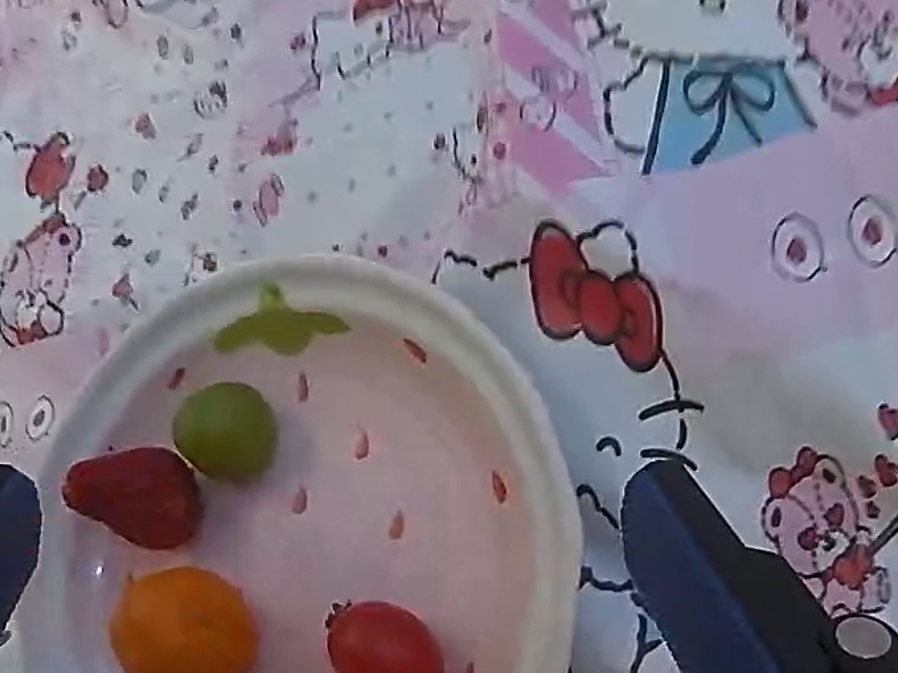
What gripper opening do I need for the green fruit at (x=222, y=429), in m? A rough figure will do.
0.04 meters
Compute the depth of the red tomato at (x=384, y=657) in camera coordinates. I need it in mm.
196 millimeters
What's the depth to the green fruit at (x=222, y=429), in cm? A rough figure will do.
26 centimeters
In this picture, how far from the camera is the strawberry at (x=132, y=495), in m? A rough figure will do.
0.25 meters
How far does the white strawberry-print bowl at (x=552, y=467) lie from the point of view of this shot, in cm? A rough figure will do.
19 centimeters
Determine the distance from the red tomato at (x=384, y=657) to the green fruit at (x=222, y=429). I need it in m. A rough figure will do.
0.09 meters
